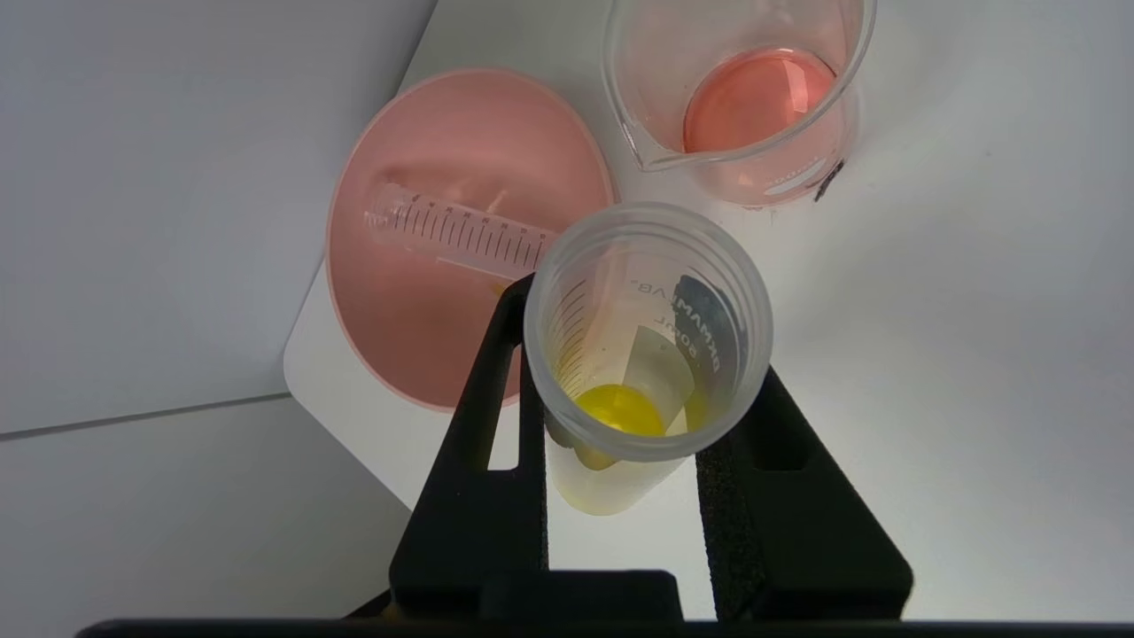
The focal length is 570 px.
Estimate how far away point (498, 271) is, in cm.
27.9
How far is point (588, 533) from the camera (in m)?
0.31
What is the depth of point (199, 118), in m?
0.27
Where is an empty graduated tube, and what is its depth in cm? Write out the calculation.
Position in the image: (462, 232)
Edge pixels: (449, 262), (465, 207)
Span in pixels = √((465 - 449)² + (262 - 207)²) = 57 px
True span ≈ 2.8 cm
Depth = focal length · true span / span in pixels = 570 · 2.8 / 57 = 28.0 cm
